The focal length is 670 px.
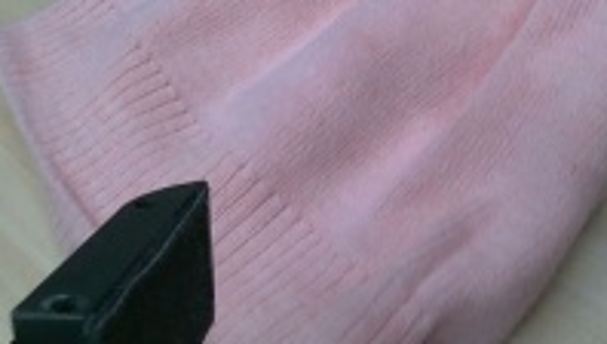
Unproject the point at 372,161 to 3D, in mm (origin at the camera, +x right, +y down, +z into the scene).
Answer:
(19, -3, 181)

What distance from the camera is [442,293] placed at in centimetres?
14.6

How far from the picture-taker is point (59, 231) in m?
0.20

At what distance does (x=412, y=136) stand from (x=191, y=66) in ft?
0.24

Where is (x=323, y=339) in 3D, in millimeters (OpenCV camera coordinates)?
(5, 37, 147)

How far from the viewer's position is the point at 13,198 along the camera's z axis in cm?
22.9

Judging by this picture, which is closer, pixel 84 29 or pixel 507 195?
pixel 507 195

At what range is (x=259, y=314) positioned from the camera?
0.16 meters

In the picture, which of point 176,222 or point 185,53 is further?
point 185,53

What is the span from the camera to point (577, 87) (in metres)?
0.16

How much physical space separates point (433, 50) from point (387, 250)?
0.190 ft

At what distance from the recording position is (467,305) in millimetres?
147

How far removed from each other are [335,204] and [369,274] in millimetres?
25

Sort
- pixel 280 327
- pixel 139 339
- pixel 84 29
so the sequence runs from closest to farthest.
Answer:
pixel 139 339 → pixel 280 327 → pixel 84 29

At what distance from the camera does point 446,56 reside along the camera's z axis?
18.0 cm

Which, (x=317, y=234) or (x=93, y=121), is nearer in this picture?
(x=317, y=234)

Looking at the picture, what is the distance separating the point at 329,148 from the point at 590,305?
0.08 meters

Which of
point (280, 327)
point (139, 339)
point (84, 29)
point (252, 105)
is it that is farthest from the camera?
point (84, 29)

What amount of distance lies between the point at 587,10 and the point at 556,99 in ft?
0.09

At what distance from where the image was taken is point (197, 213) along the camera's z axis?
0.309ft

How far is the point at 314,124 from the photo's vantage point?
17.9cm

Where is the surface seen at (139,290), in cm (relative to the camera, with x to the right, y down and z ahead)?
(-1.8, 1.3, 7.6)

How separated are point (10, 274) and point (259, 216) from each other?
3.43 inches
